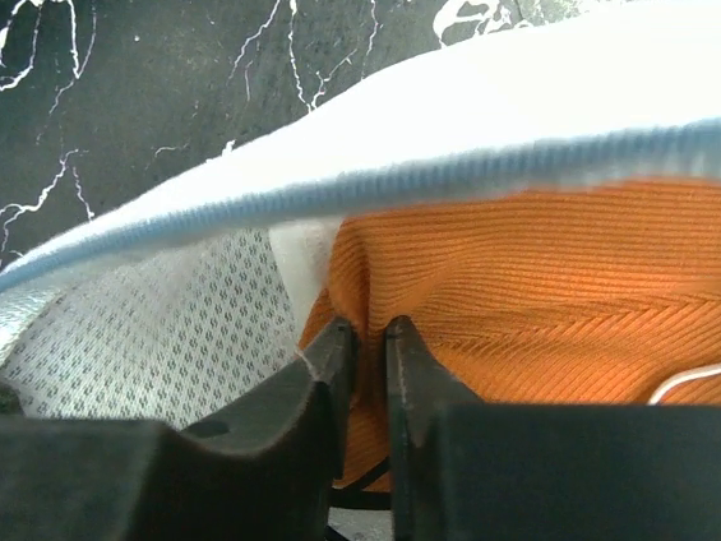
extra depth of the surface at <680, 243> over the surface at <393, 385> = 45 mm.
camera range to the surface at <66, 60> = 207 mm.
the surface at <633, 377> distance from lens = 151 mm.
Distance (the surface at <633, 377>, the surface at <438, 271>) = 64 mm.
the surface at <350, 371> depth from viewpoint = 127 mm.
real distance the surface at <393, 385> to the surface at <350, 371> = 32 mm.
lens-to-surface at <435, 299> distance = 152 mm.
range to the surface at <438, 271> = 147 mm.
